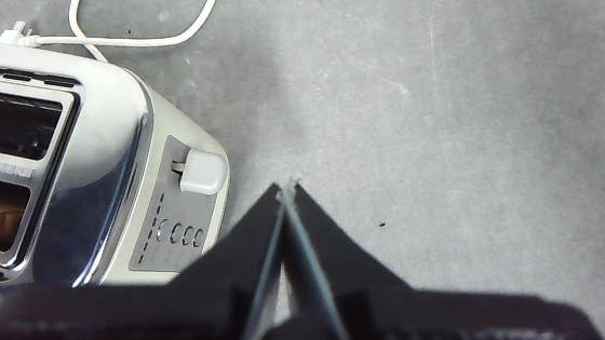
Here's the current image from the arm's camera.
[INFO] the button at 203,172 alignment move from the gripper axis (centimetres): left 5.8, then down 8.6
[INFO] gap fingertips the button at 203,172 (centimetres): 19.1
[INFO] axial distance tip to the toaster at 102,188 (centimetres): 12.5
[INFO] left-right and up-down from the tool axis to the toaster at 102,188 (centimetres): left 10.8, then down 7.5
